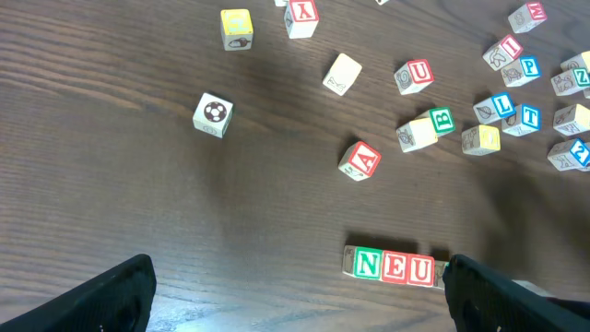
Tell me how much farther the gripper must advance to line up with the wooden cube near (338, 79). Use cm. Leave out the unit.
27.7
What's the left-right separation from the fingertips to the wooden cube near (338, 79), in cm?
4.7 to the right
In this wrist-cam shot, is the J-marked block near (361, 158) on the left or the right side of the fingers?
right
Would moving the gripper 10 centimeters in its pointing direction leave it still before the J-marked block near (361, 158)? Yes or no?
yes
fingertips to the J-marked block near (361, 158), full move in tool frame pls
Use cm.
6.8 to the right; 5.9 down; 21.8 forward
